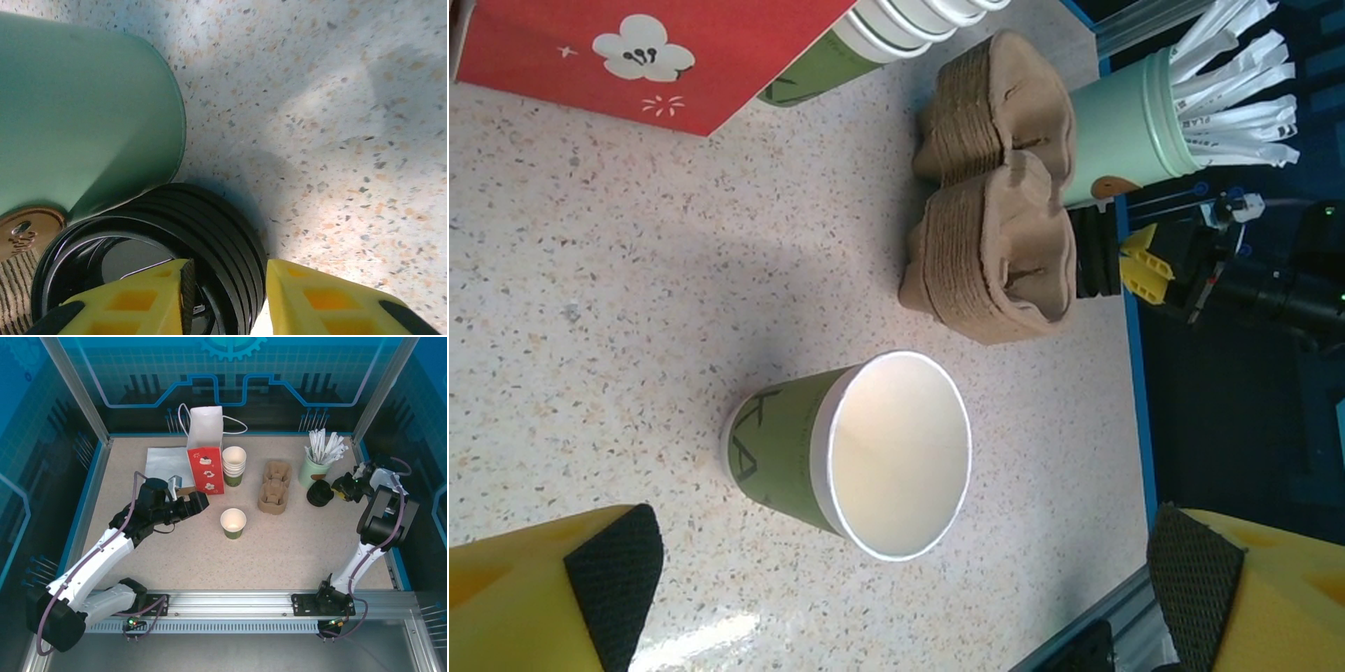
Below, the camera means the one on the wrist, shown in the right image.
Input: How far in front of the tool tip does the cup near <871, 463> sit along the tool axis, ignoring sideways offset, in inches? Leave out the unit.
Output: 6.3
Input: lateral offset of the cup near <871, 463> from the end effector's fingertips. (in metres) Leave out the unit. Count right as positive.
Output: -0.018
